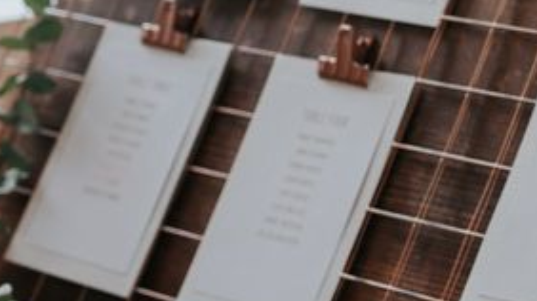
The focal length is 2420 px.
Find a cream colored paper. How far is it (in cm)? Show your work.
Location: (119, 160)
Edge pixels: (59, 275), (193, 39)
Apparent size = √((193 - 59)² + (275 - 39)²) = 271 px
Physical size ≈ 19.2 cm
Distance = focal length · physical size / apparent size = 2420 · 19.2 / 271 = 171.5 cm
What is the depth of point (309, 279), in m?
1.589
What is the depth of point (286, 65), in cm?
167.1
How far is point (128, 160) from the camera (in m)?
1.712
